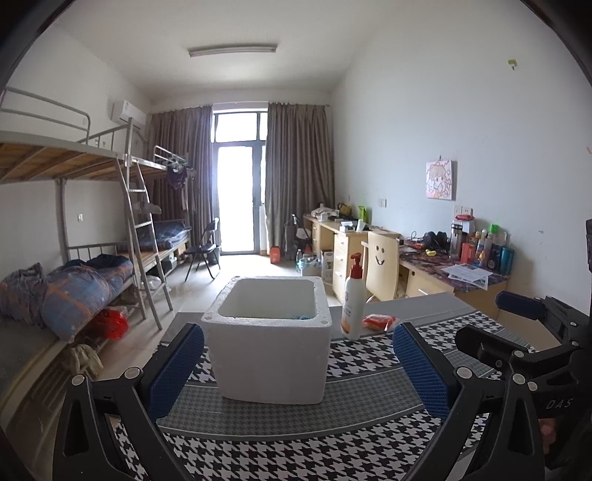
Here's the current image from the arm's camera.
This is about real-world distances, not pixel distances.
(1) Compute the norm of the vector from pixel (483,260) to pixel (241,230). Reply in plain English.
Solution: A string stretched from pixel (483,260) to pixel (241,230) would measure 363.7cm.
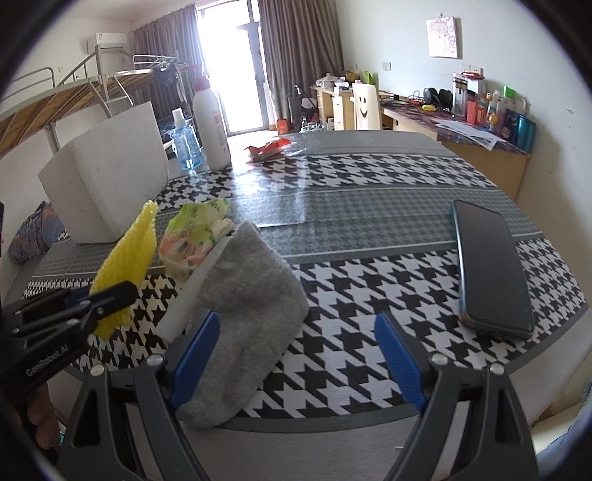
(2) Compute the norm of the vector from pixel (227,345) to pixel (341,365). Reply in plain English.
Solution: A string stretched from pixel (227,345) to pixel (341,365) would measure 6.8cm.
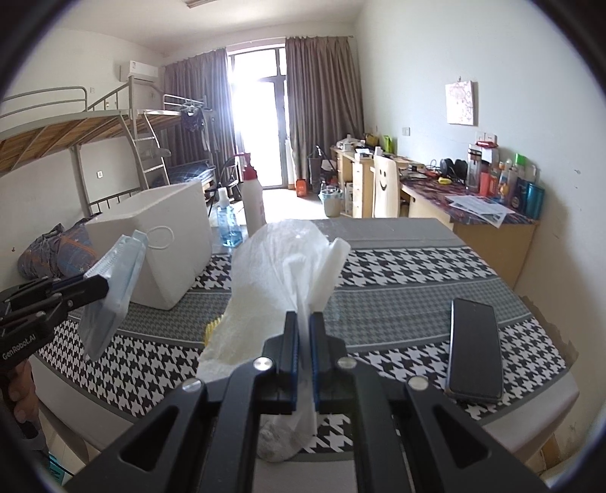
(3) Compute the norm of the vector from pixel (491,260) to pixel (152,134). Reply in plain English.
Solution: A string stretched from pixel (491,260) to pixel (152,134) would measure 258.8cm.
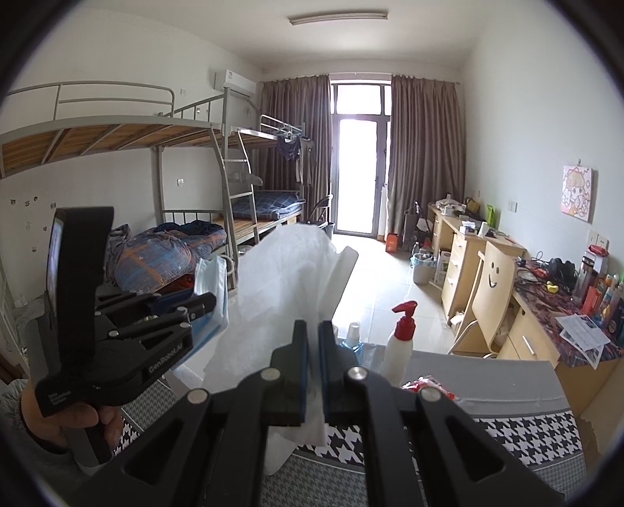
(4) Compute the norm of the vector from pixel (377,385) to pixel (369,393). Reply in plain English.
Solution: A string stretched from pixel (377,385) to pixel (369,393) would measure 0.5cm.
